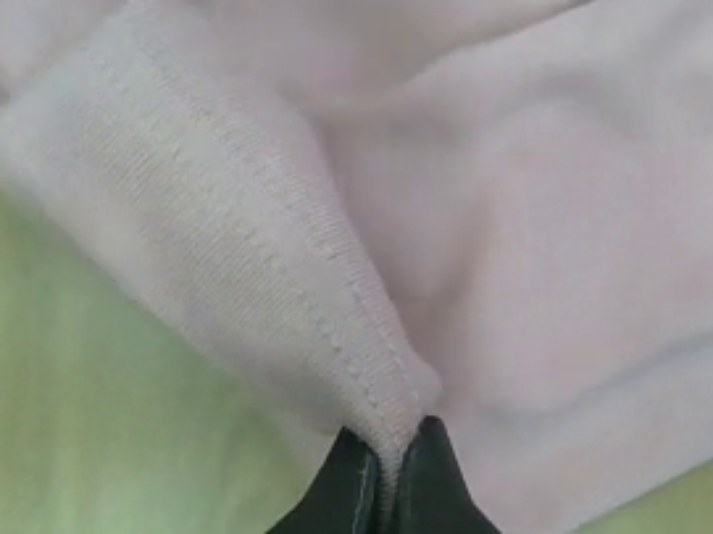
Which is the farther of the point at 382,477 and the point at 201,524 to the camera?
the point at 201,524

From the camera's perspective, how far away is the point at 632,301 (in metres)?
0.214

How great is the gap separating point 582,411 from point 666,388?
19mm

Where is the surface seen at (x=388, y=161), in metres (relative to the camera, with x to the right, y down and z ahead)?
(0.007, -0.021, 0.212)

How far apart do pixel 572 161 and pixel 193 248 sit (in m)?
0.100

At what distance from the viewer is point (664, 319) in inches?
8.44

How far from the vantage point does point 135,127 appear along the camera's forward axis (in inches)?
5.56

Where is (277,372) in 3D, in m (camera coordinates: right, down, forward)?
(-0.010, 0.014, 0.140)

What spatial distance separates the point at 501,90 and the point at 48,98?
99mm

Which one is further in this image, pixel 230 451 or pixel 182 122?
pixel 230 451

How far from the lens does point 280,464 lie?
22.7 centimetres

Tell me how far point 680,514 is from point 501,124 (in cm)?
9.5

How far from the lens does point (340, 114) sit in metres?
0.211

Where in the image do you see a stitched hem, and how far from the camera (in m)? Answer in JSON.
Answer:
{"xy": [224, 232], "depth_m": 0.141}

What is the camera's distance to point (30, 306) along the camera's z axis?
0.740ft

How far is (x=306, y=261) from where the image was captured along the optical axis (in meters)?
0.143

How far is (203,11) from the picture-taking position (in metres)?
0.213
